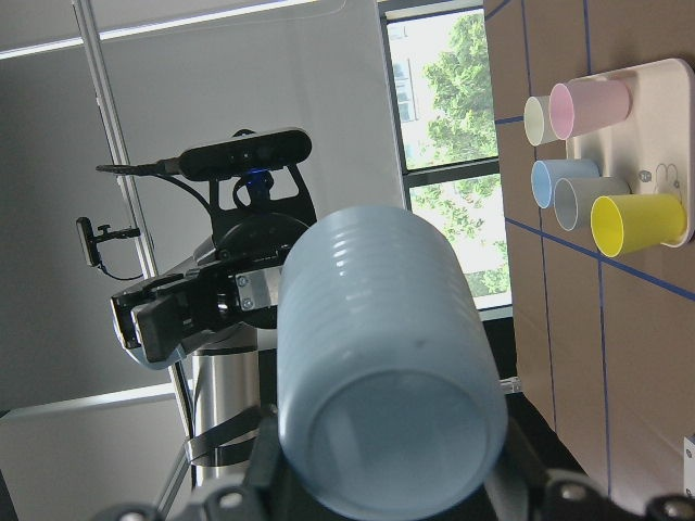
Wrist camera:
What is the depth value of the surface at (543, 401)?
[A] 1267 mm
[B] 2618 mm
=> A
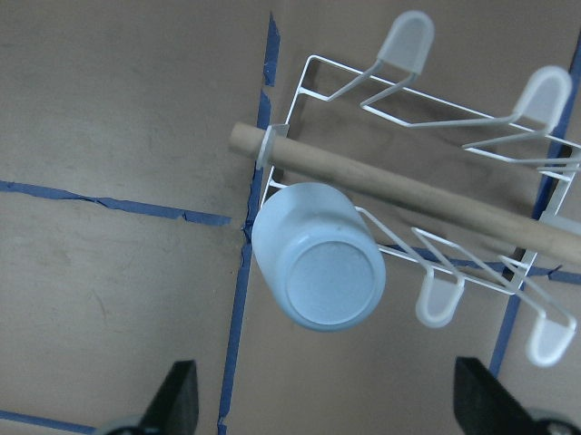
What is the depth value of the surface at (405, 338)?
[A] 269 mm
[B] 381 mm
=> B
